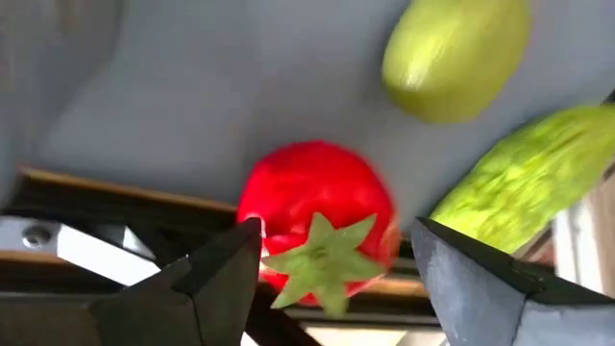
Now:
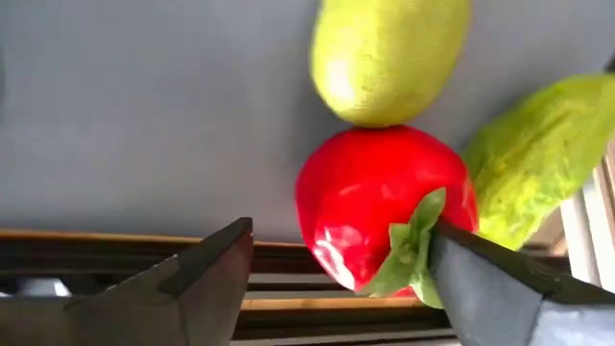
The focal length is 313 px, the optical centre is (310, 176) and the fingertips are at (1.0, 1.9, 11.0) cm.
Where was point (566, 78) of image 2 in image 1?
[580, 105]
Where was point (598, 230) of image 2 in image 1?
[584, 244]
